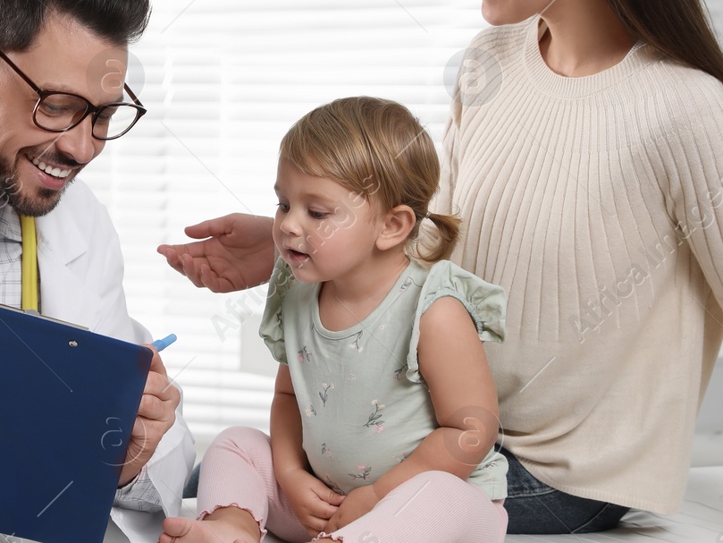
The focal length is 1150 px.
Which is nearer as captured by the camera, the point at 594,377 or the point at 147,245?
the point at 594,377

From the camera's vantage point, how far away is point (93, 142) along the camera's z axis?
1.33 m

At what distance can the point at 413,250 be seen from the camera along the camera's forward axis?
4.73 ft

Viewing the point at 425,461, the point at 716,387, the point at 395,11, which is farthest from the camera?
the point at 395,11

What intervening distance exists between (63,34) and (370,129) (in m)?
0.37

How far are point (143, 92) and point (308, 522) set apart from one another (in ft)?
7.00

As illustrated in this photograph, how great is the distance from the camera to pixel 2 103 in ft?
4.27

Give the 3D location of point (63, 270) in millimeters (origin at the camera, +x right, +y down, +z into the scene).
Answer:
(-374, -1, 1421)

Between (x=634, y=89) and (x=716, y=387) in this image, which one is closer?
(x=634, y=89)

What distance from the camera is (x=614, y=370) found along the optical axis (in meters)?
1.49

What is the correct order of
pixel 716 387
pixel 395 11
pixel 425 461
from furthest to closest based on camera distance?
pixel 395 11 → pixel 716 387 → pixel 425 461

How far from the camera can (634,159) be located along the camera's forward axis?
1421 mm

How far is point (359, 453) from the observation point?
4.50ft

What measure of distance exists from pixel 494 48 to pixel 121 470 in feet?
2.81

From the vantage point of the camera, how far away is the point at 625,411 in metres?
1.49

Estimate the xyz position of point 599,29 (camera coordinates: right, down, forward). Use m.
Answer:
(0.31, -0.32, 1.52)

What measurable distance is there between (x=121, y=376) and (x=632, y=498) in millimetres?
718

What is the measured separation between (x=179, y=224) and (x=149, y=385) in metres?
2.18

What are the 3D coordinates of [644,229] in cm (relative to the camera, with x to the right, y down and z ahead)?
(35, -5, 145)

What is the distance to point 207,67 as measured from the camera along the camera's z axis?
3.27 m

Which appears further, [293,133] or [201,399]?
[201,399]

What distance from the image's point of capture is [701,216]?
4.56 ft

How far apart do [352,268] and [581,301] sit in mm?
301
